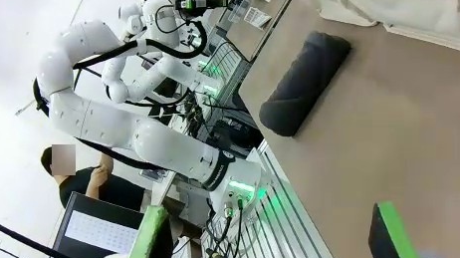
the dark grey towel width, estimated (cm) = 7.5
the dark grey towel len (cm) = 20.9
